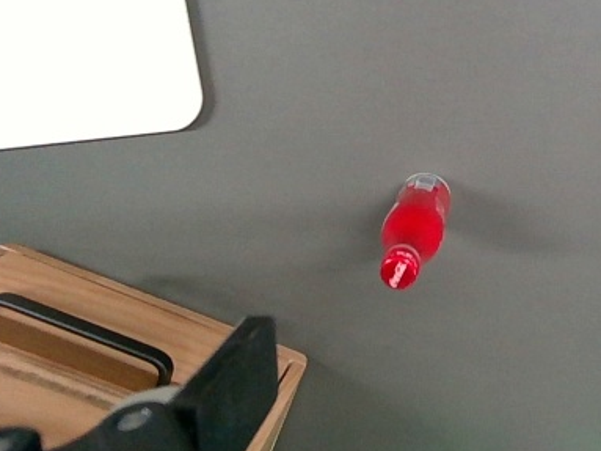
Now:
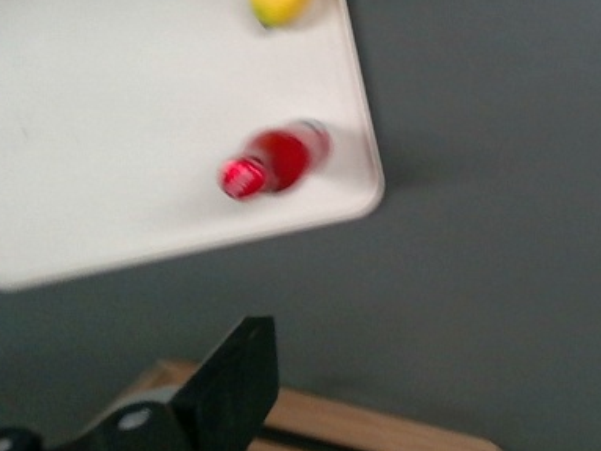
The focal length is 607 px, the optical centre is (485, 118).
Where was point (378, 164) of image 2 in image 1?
[198, 82]
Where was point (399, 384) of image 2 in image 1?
[216, 290]
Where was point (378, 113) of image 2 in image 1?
[205, 33]
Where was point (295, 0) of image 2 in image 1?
out of view
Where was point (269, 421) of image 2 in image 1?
[67, 306]
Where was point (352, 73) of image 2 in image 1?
out of view
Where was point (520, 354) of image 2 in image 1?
[331, 277]
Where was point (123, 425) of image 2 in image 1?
on the gripper
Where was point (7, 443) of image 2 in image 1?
on the gripper
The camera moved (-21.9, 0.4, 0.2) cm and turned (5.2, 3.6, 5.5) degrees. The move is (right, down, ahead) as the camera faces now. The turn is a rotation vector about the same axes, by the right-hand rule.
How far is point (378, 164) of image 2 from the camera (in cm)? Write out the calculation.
In image 1: (198, 82)
Lens distortion: small
With the camera's turn undone = (198, 82) rotated by (-5.2, -3.6, -5.5) degrees = (150, 167)
Parallax in x = 150 - 378 = -228 px
Pixels from centre = 150 - 485 = -335 px
Depth = (focal length · move right - pixels from centre · move ahead) / parallax = (607 · (-21.9) - (-335) · 0.2) / (-228) = (-13293.3 - (-67)) / (-228) = -13226.3 / (-228) = 58.0 cm
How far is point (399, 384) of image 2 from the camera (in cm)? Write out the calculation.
In image 1: (216, 290)
Lens distortion: small
With the camera's turn undone = (216, 290) rotated by (-5.2, -3.6, -5.5) degrees = (181, 386)
Parallax in x = 181 - 399 = -218 px
Pixels from centre = 181 - 485 = -304 px
Depth = (focal length · move right - pixels from centre · move ahead) / parallax = (607 · (-21.9) - (-304) · 0.2) / (-218) = (-13293.3 - (-60.8)) / (-218) = -13232.5 / (-218) = 60.7 cm
